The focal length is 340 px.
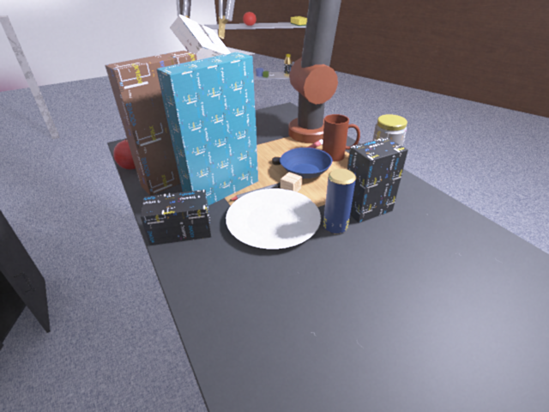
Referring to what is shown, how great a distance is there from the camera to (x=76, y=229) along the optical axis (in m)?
2.07

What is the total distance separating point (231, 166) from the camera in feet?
2.61

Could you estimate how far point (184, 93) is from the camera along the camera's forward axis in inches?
24.89

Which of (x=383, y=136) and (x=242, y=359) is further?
(x=383, y=136)

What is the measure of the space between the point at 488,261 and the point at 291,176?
451 mm

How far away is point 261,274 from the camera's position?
0.63 metres

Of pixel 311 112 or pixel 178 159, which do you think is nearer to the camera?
pixel 178 159

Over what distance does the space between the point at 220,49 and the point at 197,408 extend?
4.014 ft

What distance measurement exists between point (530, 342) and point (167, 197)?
2.224 feet

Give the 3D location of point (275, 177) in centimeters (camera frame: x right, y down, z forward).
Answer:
(0.3, -7.7, 90.0)

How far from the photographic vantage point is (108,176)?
2550 mm

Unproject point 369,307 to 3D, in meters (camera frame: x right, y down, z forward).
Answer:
(0.160, 0.172, 0.571)

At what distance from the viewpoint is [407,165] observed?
262.8 centimetres

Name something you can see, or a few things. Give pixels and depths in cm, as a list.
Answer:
- plate (273,218): 75.6 cm
- box (376,177): 68.5 cm
- block (291,182): 81.2 cm

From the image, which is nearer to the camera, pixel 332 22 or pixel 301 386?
pixel 301 386

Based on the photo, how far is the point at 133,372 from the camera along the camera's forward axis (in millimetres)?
1363

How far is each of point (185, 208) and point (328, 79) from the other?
0.56 metres

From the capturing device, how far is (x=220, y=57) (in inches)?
27.08
